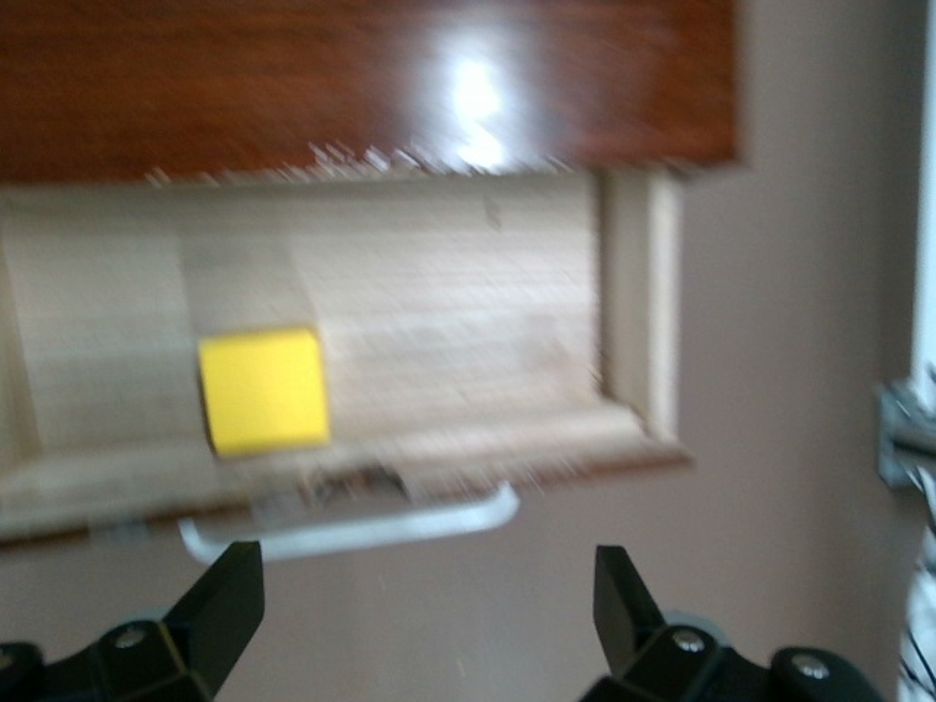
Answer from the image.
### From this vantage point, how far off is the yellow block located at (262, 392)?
26.6 cm

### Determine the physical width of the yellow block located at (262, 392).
5.6 cm

